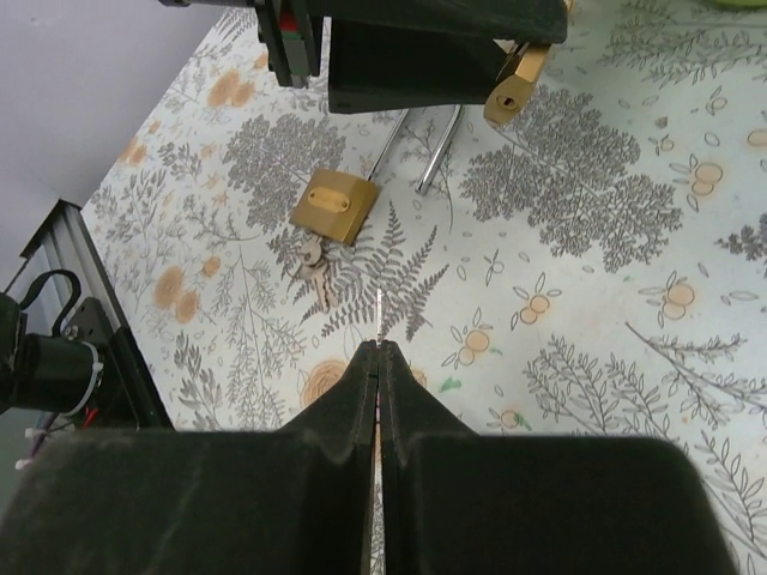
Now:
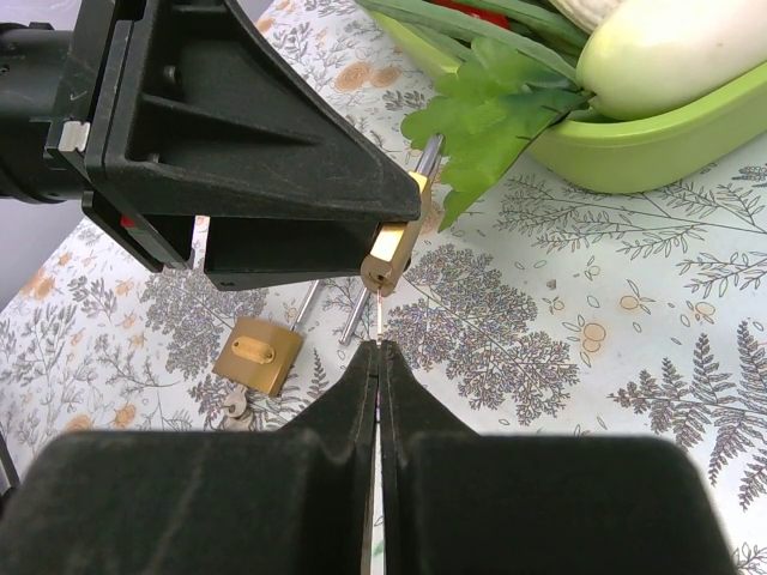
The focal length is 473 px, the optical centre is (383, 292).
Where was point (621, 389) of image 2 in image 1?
[733, 235]
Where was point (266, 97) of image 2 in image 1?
out of view
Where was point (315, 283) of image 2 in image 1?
[393, 134]
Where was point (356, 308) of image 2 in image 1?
[434, 158]
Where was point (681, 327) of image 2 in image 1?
out of view
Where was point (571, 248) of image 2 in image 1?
[692, 80]
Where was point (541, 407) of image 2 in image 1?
[632, 254]
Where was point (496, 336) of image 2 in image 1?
[588, 181]
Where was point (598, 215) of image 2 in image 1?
[735, 36]
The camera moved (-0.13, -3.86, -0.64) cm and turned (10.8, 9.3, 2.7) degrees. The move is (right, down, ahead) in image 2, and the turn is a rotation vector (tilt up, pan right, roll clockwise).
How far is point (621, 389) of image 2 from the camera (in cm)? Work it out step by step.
Match in image 1: (733, 235)
Lens distortion: small
With the camera's turn undone = (733, 235) rotated by (-10.8, -9.3, -2.7) degrees = (623, 313)
Parallax in y = 313 - 389 = -76 px
Pixels from centre = 313 - 292 = 21 px
Depth = (focal length * move down - pixels from centre * move ahead) / parallax = (473 * (-3.86) - 21 * (-0.64)) / (-76) = (-1825.78 - (-13.44)) / (-76) = -1812.34 / (-76) = 23.8 cm
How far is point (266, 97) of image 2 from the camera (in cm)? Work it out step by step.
Match in image 1: out of view, so can't triangulate
Depth ~ 14.2 cm
